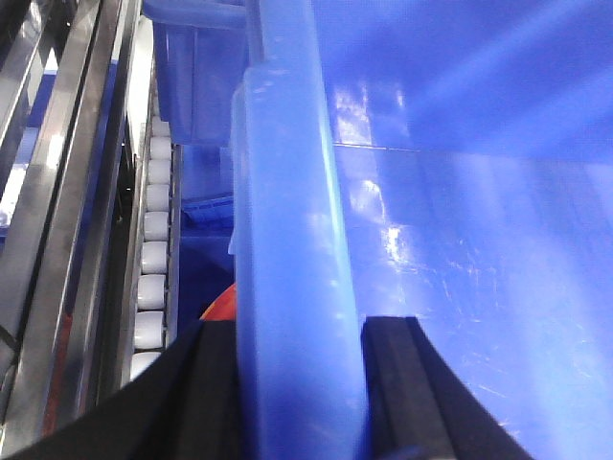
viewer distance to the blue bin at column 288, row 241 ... 9.9 centimeters
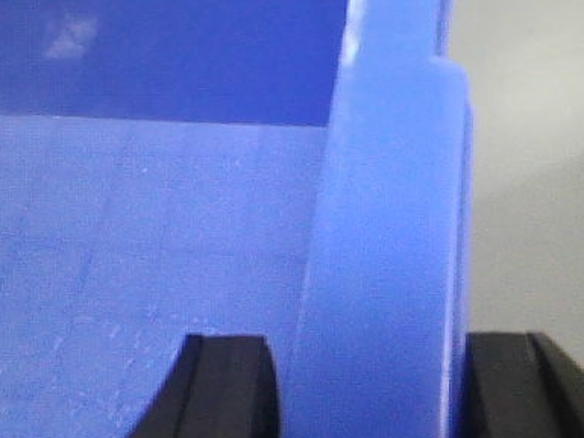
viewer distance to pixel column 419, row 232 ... 9.5 centimeters
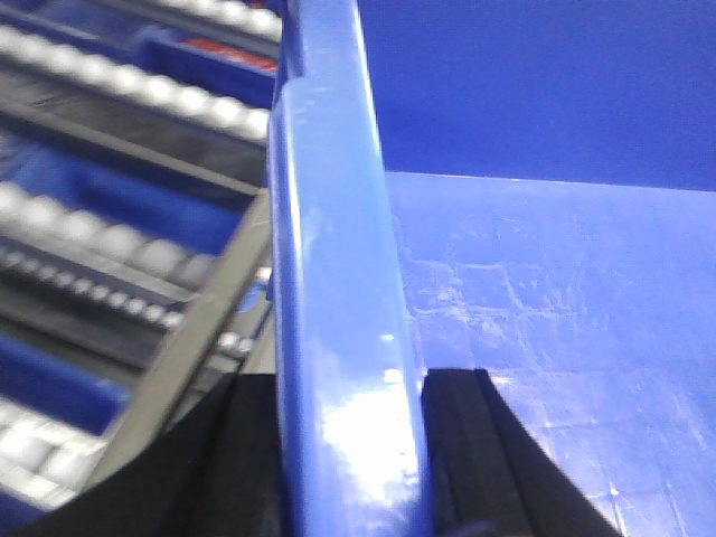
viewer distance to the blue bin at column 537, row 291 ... 31.3 centimeters
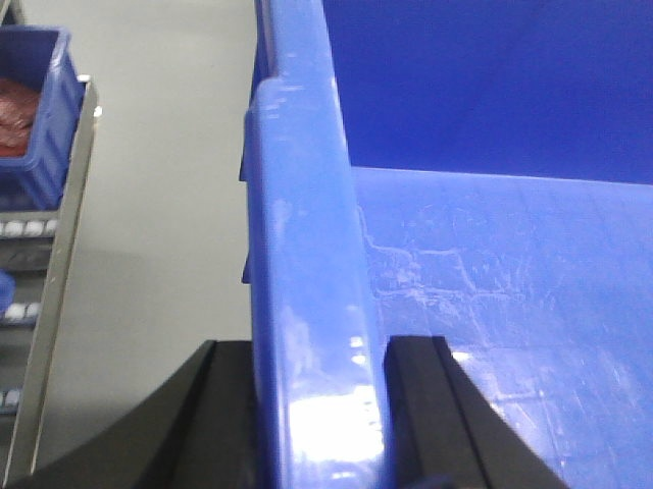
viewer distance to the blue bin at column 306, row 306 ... 9.5 centimeters
